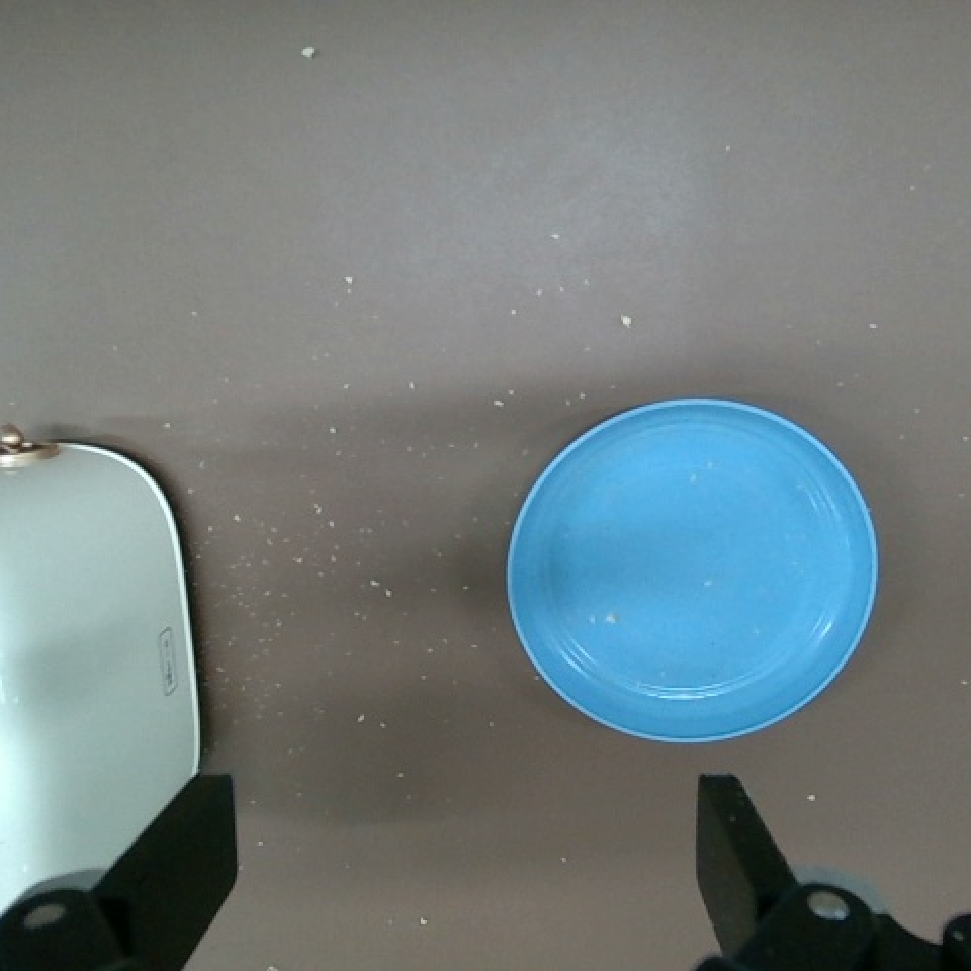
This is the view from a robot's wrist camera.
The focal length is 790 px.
Would moving the gripper 50 centimetres in its pointing direction leave it still before the bare blue plate @ (696, 569)? True or false?
=> false
Distance from the jaw tips to the white toaster @ (39, 640) along the approach axis? Tell me briefly.
=> 16.2 centimetres in the pointing direction.
Tell me which way, left or right, the TCP should go for the white toaster @ (39, 640). Tell me briefly.
=> Hmm, left.
How far does the bare blue plate @ (696, 569) sit to either side of the jaws? Tell me briefly.
=> For the bare blue plate @ (696, 569): 11.0 centimetres to the right.
